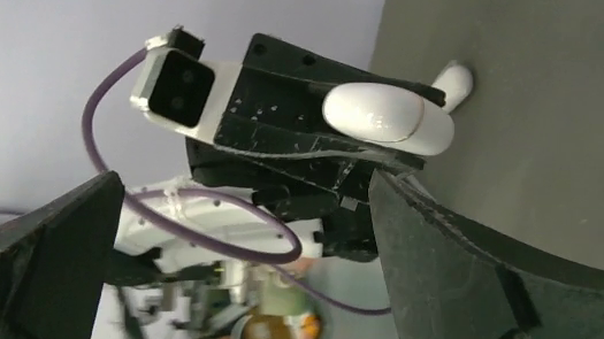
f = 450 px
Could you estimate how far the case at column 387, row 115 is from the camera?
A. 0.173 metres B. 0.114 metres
A
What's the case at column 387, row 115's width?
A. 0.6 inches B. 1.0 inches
B
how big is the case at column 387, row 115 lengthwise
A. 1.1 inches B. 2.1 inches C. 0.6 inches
B
